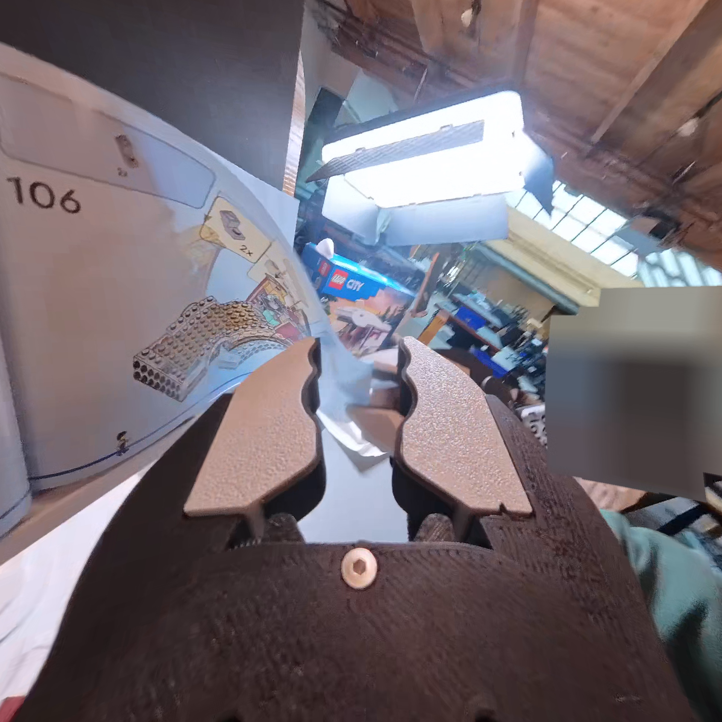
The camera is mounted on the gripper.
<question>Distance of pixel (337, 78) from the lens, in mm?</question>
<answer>4967</answer>
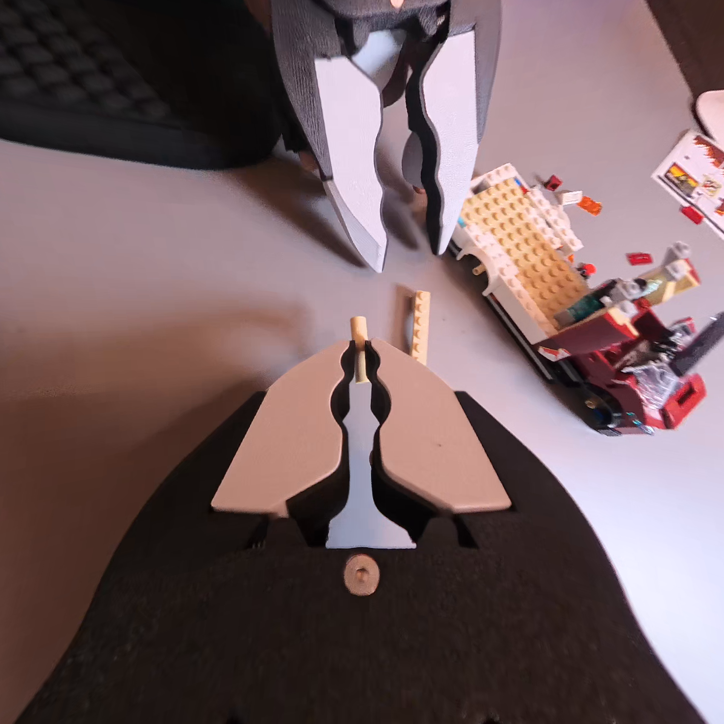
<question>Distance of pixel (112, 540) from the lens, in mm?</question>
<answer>136</answer>
